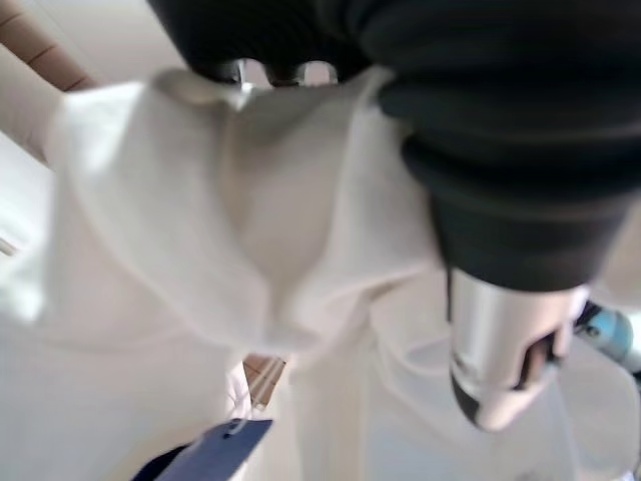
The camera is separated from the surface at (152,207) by 9.0 centimetres.
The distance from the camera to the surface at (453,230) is 7.7 centimetres.
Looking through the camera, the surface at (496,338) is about 8.6 centimetres away.
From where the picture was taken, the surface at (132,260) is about 7.7 centimetres away.
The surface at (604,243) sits 6.7 centimetres from the camera.
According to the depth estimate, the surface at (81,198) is 8.6 centimetres from the camera.
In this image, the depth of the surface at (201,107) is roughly 8.0 centimetres.
